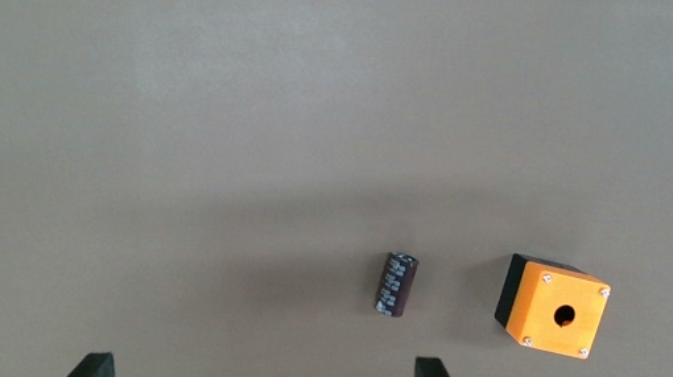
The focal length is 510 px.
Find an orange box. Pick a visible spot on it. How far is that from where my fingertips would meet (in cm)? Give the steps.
Where the fingertips would meet: pixel (269, 369), depth ≈ 16.4 cm
Orange box: pixel (550, 307), depth ≈ 48.2 cm
Forward = object depth - fingertip depth = 48.2 - 16.4 = 31.8 cm
Right of the fingertips ≈ 24.6 cm
Down from the fingertips ≈ 5.8 cm
Straight-line distance = √(forward² + right² + down²) = √(31.8² + 24.6² + 5.8²) = 40.6 cm
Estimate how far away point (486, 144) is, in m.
0.522
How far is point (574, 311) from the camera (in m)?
0.486
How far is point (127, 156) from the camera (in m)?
0.516
